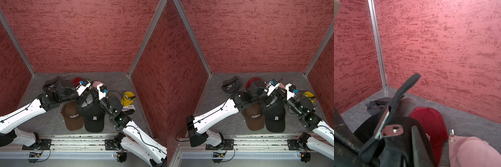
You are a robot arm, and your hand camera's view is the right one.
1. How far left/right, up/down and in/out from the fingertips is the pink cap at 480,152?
In the end effector's own frame, reaching the pink cap at 480,152 takes a move of 24 cm right, 27 cm down and 13 cm forward.
